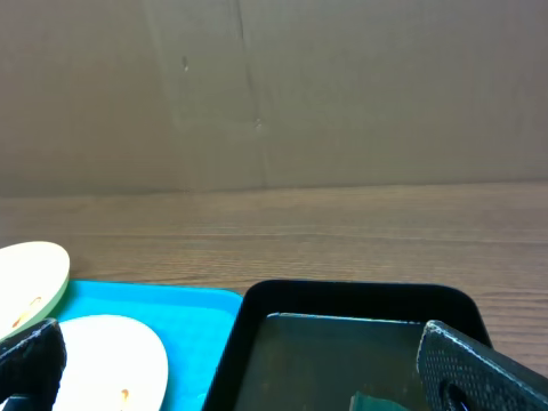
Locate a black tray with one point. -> (357,299)
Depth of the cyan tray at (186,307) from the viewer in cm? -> 38.7 cm
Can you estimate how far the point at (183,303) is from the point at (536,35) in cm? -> 52.7 cm
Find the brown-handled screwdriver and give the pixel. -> This photo doesn't show any brown-handled screwdriver.
